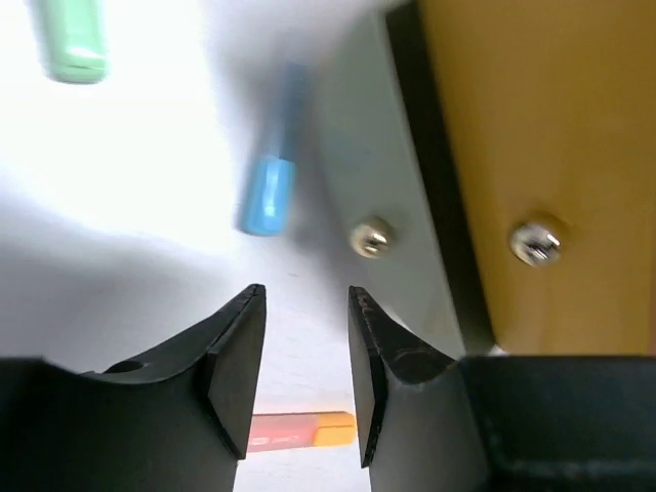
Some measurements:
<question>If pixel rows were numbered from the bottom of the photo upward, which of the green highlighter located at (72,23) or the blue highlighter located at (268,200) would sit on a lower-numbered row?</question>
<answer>the blue highlighter</answer>
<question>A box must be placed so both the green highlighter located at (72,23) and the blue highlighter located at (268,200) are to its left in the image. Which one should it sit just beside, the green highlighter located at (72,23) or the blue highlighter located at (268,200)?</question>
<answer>the blue highlighter</answer>
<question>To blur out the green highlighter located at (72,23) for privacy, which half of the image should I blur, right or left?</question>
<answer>left</answer>
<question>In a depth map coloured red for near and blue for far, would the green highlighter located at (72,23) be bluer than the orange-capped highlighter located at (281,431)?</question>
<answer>no</answer>
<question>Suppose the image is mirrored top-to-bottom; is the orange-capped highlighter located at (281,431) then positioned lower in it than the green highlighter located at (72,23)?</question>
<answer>no</answer>
